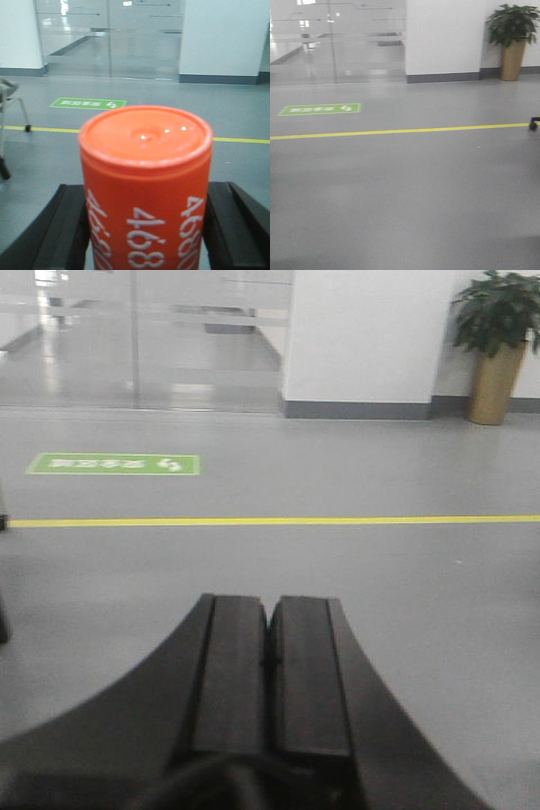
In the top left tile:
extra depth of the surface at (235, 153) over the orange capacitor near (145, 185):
1.94 m
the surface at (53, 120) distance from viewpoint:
2.56 m
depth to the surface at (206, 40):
3.21 m
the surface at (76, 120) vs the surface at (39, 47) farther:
the surface at (39, 47)
